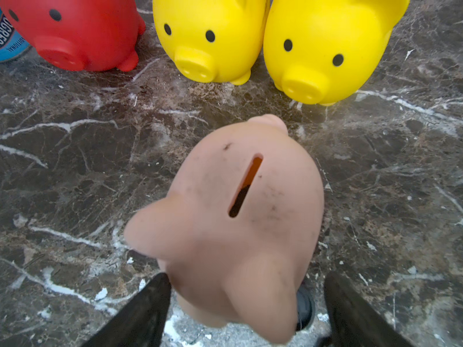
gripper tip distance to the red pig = 24 centimeters.
